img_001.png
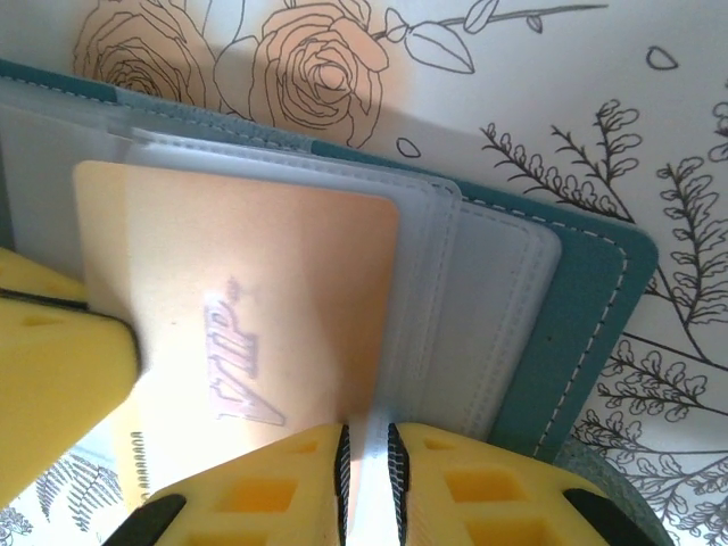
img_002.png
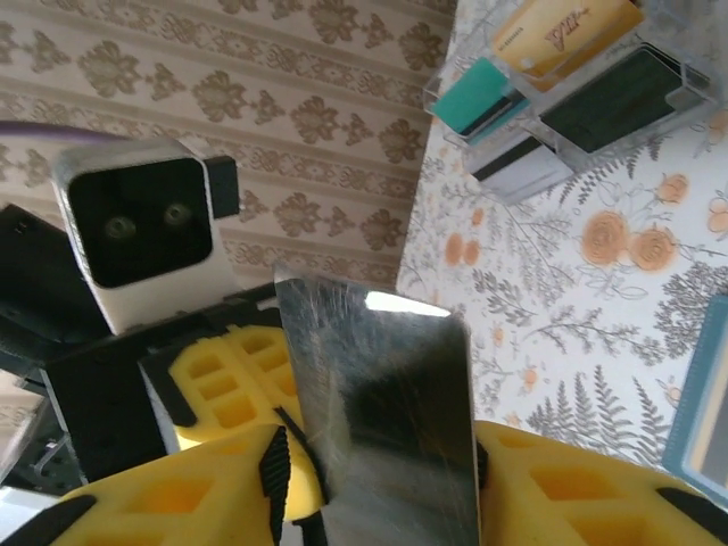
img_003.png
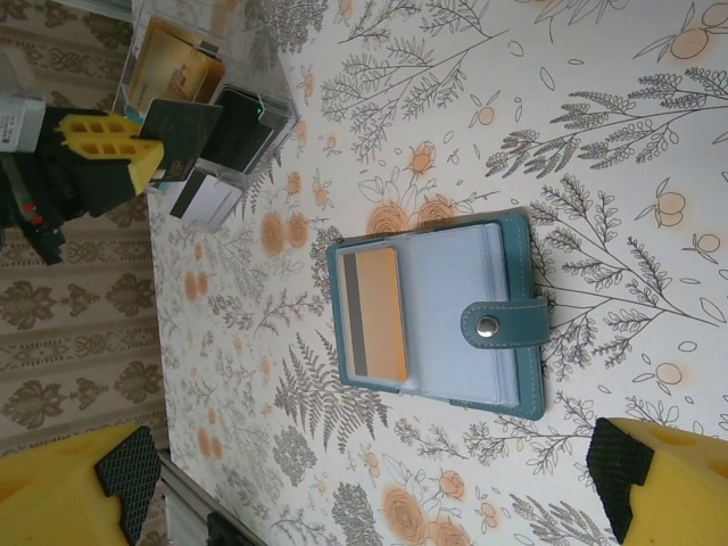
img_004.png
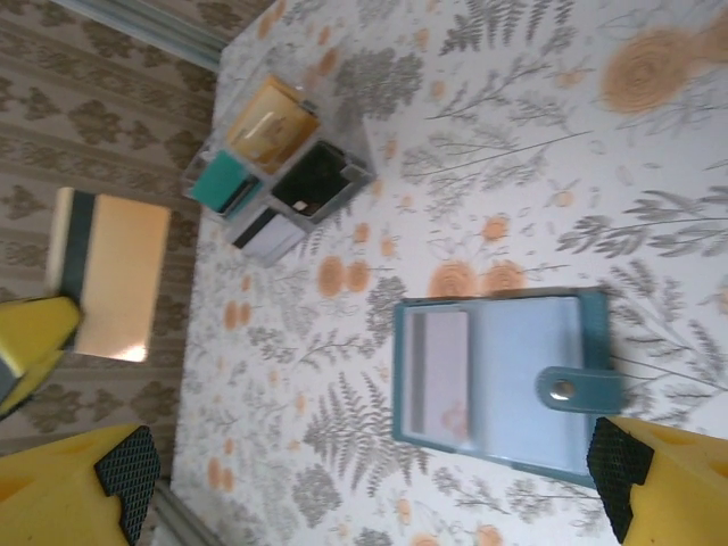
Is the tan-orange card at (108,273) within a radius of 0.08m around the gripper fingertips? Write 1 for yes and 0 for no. 0
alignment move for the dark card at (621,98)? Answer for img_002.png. 0.161m to the right / 0.054m up
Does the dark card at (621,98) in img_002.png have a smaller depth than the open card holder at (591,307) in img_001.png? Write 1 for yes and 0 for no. 0
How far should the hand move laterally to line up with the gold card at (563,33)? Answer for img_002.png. 0.129m to the right
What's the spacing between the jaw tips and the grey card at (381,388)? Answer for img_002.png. 0.023m
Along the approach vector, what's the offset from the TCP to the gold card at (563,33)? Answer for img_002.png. 0.255m
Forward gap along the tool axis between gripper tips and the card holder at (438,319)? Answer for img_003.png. 0.151m
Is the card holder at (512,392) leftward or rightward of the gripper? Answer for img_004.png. right
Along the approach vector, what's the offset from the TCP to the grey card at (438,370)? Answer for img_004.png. 0.182m
